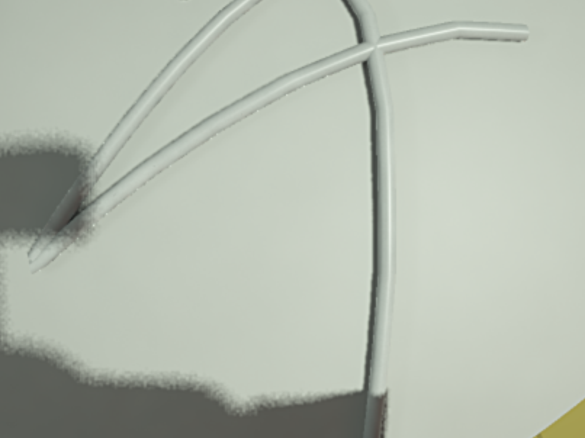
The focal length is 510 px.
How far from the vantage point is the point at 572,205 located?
0.622 feet

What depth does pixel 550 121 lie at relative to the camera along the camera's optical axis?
7.39 inches

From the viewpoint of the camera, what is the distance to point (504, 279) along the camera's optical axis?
0.623 feet

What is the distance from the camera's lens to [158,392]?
188 millimetres

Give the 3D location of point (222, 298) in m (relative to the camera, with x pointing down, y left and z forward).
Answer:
(0.029, 0.026, 0.187)

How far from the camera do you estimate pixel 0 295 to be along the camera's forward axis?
0.185 meters

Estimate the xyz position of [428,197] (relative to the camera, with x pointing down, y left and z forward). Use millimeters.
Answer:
(-8, -51, 188)

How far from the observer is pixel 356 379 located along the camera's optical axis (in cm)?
19.0

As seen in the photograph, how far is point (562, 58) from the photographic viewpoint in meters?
0.187

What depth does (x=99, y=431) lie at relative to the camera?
0.188 meters

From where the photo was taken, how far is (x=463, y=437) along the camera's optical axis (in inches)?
7.57
